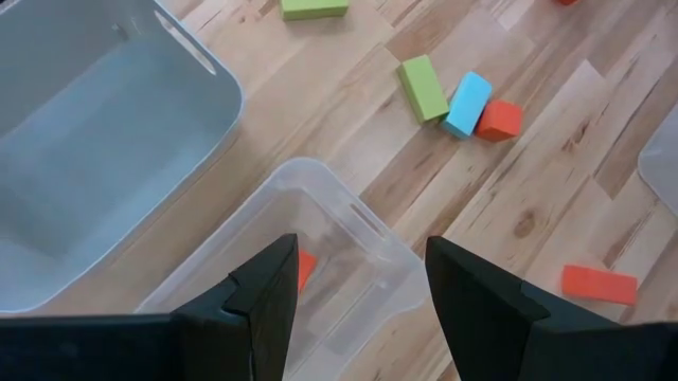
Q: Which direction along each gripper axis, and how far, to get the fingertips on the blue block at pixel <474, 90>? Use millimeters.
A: right: 122 millimeters, up: 36 millimeters, forward: 261 millimeters
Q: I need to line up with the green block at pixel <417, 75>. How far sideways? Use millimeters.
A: right: 63 millimeters
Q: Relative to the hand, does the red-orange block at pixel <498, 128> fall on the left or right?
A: right
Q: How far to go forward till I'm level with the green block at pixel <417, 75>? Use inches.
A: 10.0 inches
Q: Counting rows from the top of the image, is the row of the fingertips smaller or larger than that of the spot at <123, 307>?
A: smaller
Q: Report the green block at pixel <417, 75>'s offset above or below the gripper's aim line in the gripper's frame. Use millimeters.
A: up: 50 millimeters
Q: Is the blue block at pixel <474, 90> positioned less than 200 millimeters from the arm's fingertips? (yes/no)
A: no
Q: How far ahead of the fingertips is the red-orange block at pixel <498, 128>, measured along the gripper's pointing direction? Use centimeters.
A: 23.4 centimeters
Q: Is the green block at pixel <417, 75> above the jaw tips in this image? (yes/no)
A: yes
